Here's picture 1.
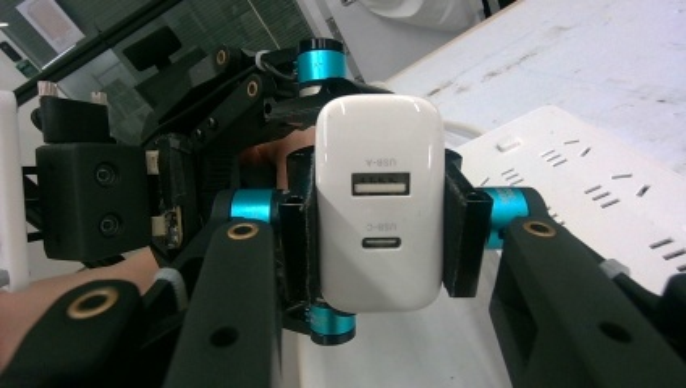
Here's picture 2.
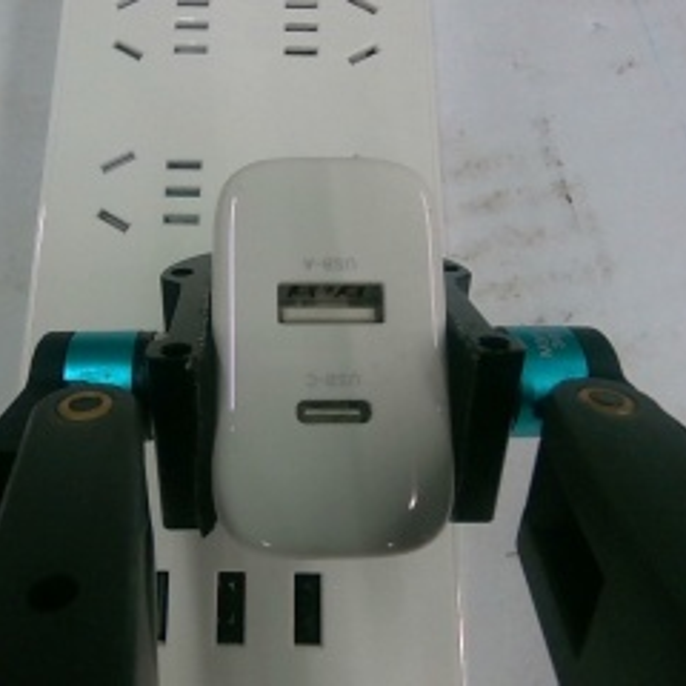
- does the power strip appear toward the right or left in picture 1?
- right
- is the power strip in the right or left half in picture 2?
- left
